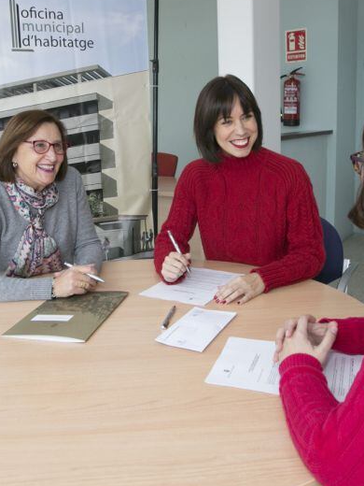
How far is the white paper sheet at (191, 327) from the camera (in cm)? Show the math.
Endpoints: (155, 340), (236, 313)
Real size ≈ 21.3 cm
Size in the image = √((236 − 155)² + (340 − 313)²) = 85 px
Focal length ≈ 500 px
Distance = focal length × real size ÷ size in the image = 500 × 21.3 ÷ 85 = 125.3 cm
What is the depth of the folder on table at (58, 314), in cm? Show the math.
Endpoints: (3, 335), (128, 293)
Real size ≈ 36.0 cm
Size in the image = √((128 − 3)² + (335 − 293)²) = 132 px
Distance = focal length × real size ÷ size in the image = 500 × 36.0 ÷ 132 = 136.4 cm
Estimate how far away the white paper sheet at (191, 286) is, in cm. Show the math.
Endpoints: (139, 294), (239, 274)
Real size ≈ 32.1 cm
Size in the image = √((239 − 139)² + (294 − 274)²) = 102 px
Distance = focal length × real size ÷ size in the image = 500 × 32.1 ÷ 102 = 157.4 cm
